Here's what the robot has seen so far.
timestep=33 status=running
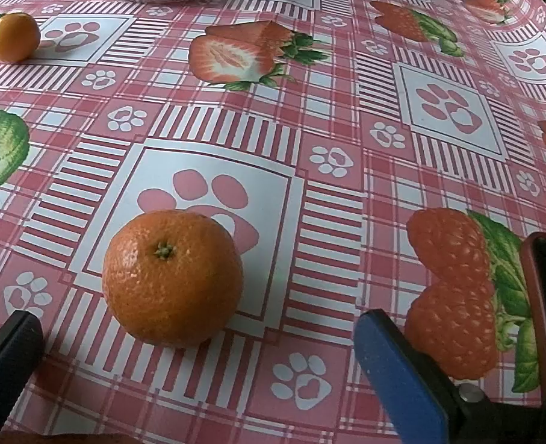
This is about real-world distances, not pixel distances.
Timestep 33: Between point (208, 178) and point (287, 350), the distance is 0.072 m.
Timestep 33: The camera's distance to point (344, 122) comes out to 0.177 m.
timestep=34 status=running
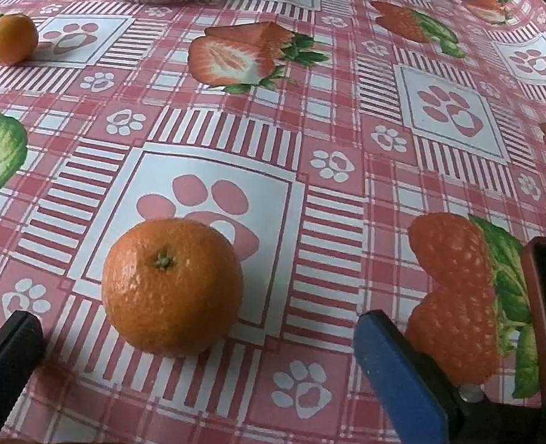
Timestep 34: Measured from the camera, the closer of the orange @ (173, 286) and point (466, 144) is the orange @ (173, 286).
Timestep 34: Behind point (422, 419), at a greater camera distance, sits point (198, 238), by 0.023 m.
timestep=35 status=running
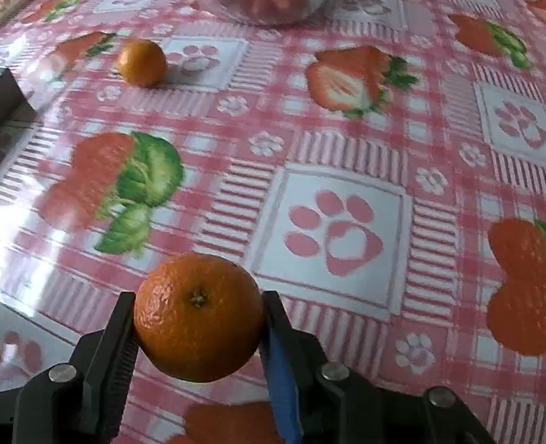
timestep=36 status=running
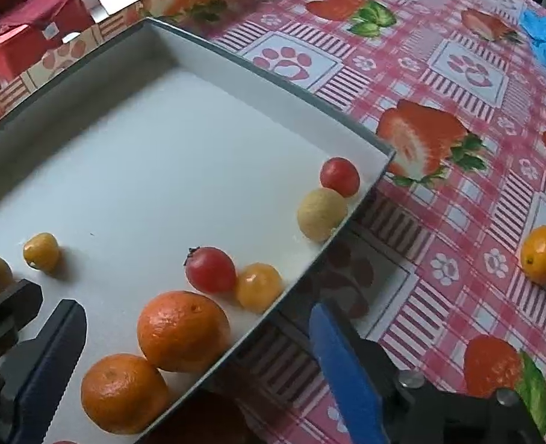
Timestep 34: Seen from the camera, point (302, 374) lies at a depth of 0.108 m.
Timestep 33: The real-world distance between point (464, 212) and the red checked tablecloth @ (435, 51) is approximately 0.160 m.
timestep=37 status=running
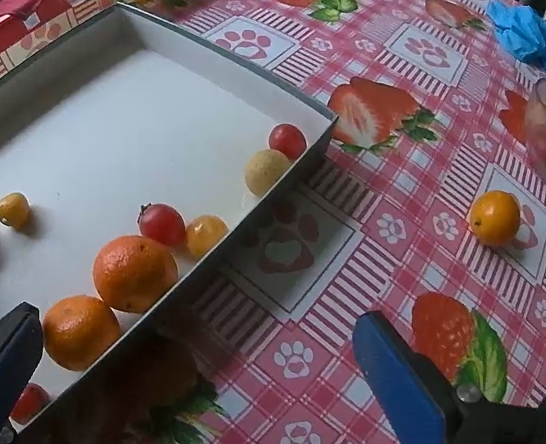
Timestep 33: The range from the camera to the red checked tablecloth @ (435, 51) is 0.248 m.
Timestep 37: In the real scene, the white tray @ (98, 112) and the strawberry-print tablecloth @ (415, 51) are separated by 0.279 m, point to point.
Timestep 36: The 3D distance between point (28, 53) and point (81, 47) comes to 0.826 m.
